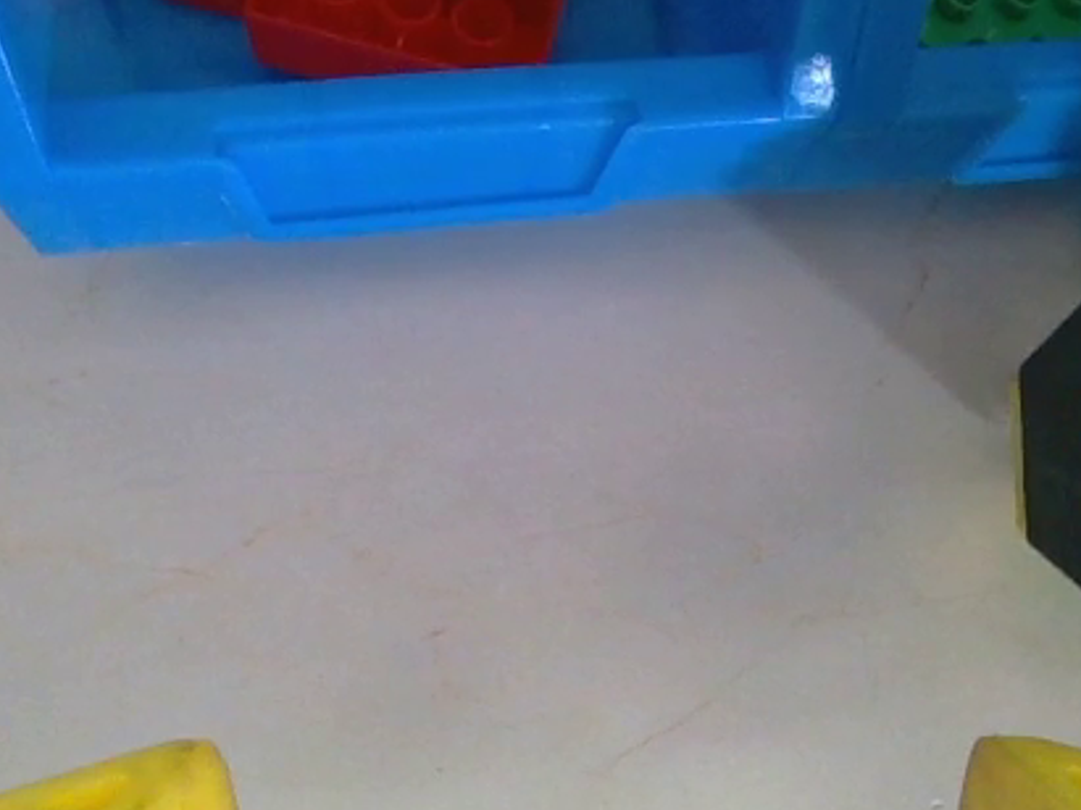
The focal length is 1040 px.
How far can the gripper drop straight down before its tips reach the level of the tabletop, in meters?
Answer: 0.120m
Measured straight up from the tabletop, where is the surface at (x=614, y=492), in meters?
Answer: 0.000m
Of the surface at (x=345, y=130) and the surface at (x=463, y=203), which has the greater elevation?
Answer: the surface at (x=345, y=130)
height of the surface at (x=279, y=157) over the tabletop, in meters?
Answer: 0.052m
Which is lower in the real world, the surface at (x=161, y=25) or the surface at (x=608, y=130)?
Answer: the surface at (x=161, y=25)
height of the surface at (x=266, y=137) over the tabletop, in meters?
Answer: 0.056m
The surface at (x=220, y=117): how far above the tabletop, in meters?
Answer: 0.056m
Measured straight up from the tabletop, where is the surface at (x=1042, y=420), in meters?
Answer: 0.044m
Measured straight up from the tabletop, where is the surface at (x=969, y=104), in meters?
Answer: 0.055m
